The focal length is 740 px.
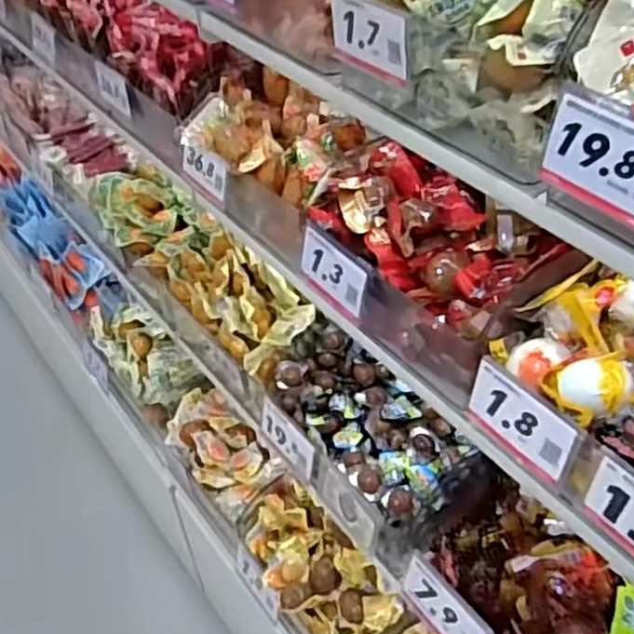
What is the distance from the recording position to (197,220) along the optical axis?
1104 millimetres

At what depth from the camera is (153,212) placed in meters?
1.103

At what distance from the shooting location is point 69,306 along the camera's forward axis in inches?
55.34

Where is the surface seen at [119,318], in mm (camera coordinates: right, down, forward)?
(-343, 1, 1303)

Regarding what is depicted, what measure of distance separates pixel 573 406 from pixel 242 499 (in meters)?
0.592

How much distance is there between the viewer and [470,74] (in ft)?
1.793

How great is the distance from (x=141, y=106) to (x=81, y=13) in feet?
0.577

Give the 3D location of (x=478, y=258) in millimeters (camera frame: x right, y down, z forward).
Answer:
(145, -53, 662)

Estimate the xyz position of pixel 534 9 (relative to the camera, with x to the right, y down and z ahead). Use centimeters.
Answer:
(14.4, -20.4, 47.9)

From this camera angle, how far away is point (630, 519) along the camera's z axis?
53.6 centimetres

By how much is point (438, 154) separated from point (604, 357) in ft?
0.691

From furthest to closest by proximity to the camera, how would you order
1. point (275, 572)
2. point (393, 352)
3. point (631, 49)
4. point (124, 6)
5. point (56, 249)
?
point (56, 249), point (124, 6), point (275, 572), point (393, 352), point (631, 49)

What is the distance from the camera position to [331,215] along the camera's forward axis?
73.0cm

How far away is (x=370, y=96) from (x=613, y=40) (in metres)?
0.241

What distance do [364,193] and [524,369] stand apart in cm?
24.4

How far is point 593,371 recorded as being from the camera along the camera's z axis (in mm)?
551

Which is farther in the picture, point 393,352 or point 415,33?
point 393,352

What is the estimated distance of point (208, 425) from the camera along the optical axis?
1134mm

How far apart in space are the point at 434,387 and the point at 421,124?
0.246m

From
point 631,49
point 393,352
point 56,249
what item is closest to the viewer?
point 631,49

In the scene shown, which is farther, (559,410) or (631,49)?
(559,410)

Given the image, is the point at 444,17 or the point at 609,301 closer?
the point at 444,17

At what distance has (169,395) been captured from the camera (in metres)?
1.194
